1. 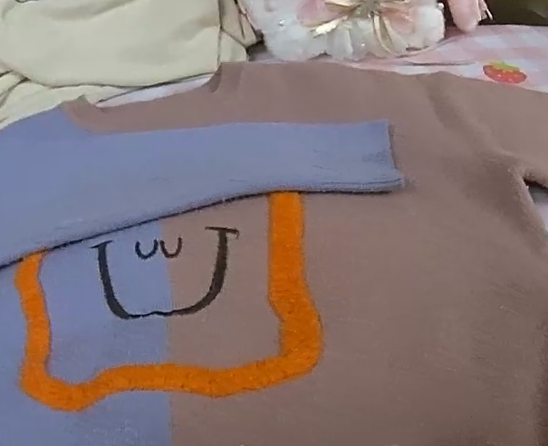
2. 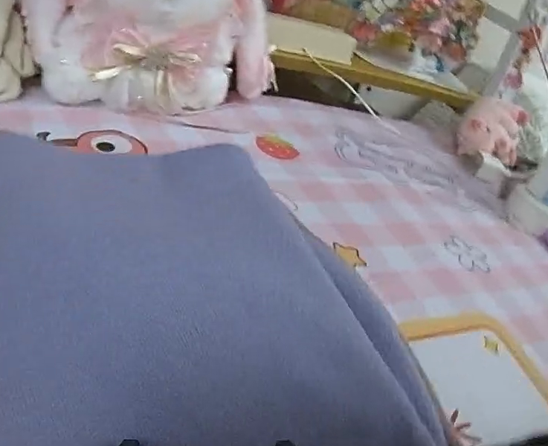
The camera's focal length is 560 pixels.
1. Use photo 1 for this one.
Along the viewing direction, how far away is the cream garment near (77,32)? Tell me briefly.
From the lens, the cream garment near (77,32) is about 44.6 centimetres away.
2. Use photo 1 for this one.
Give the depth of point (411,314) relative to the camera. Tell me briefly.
The range from the camera to point (411,314) is 22.7 centimetres.
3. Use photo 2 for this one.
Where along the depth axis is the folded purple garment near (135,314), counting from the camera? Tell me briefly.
The folded purple garment near (135,314) is at a depth of 16.4 centimetres.
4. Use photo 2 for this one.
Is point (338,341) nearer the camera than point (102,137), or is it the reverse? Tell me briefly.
Weighing point (338,341) against point (102,137) for camera distance, the nearer is point (338,341).
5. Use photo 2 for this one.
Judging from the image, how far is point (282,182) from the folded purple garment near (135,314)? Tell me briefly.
Measured point to point, point (282,182) and the folded purple garment near (135,314) are 26.1 centimetres apart.
